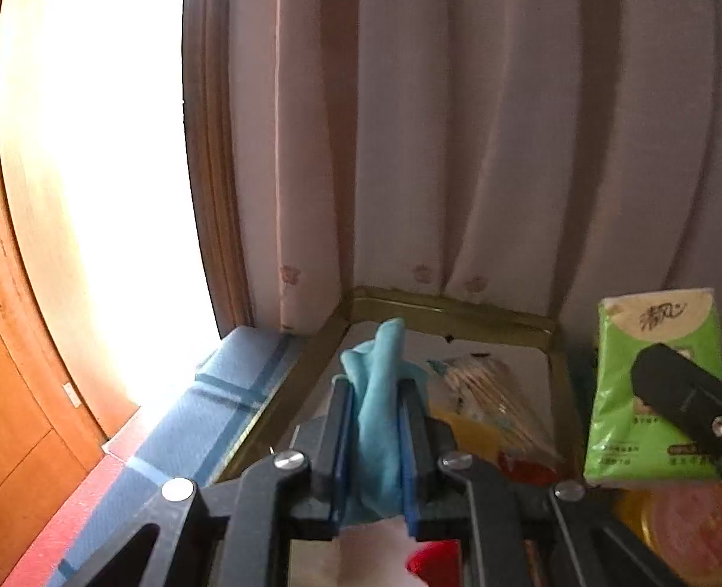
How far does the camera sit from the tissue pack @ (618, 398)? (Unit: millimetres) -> 92 millimetres
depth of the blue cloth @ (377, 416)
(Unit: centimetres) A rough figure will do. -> 10 centimetres
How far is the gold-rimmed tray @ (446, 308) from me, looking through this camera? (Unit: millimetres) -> 320 millimetres
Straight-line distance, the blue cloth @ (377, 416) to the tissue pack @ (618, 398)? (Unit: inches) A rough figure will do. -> 3 inches
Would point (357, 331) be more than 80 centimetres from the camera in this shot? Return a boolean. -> false
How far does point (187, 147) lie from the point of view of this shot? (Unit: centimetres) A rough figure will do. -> 33 centimetres
